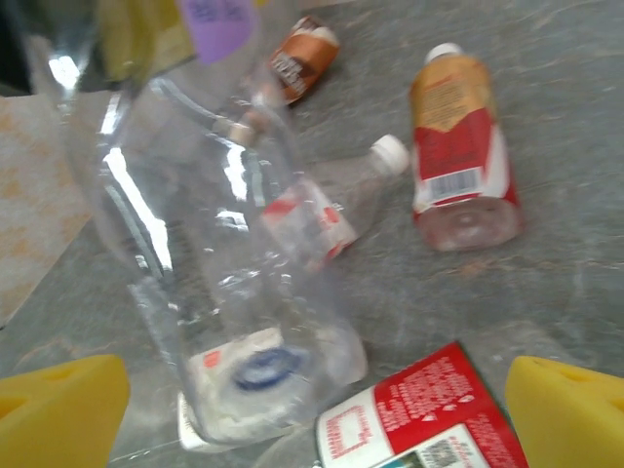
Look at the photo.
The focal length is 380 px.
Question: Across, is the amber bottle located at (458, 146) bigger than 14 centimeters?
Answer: no

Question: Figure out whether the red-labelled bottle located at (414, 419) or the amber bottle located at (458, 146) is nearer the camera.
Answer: the red-labelled bottle

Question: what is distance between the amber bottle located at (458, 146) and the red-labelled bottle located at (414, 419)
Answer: 16.3 centimeters

